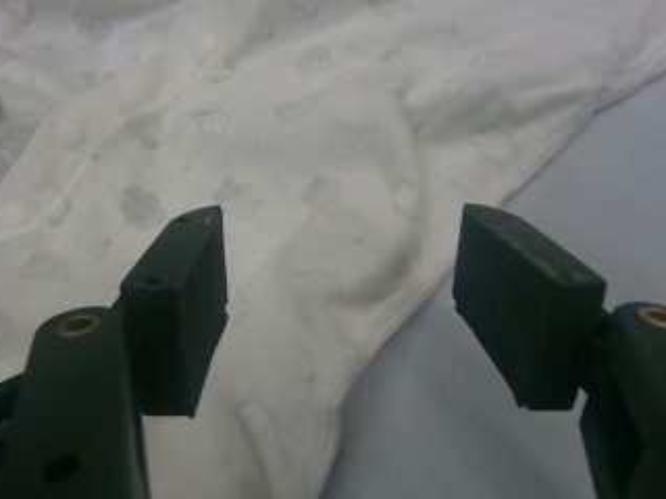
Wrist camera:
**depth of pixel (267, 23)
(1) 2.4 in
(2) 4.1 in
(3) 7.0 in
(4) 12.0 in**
3

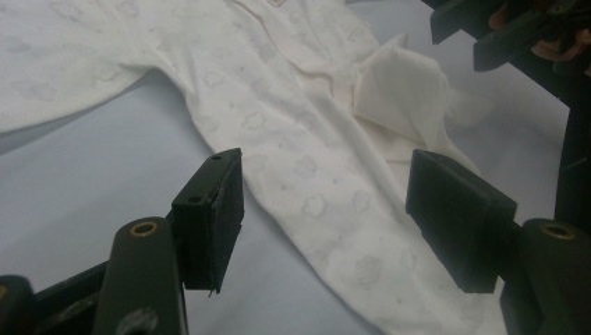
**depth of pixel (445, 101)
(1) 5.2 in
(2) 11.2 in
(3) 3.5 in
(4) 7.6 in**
4

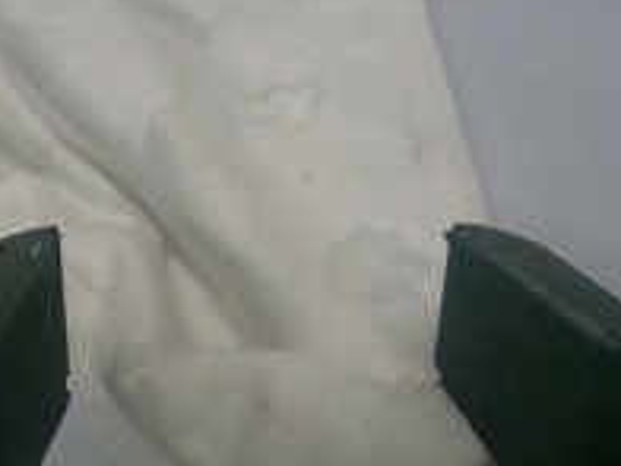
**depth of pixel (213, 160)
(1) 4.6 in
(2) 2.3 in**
1

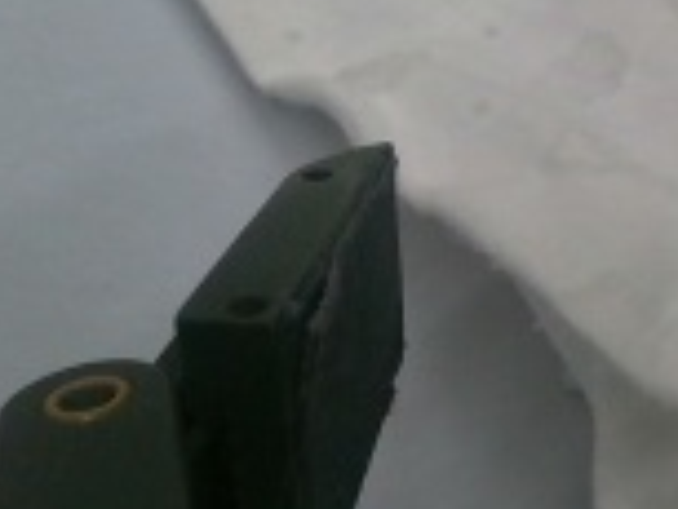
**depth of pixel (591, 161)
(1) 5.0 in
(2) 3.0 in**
1

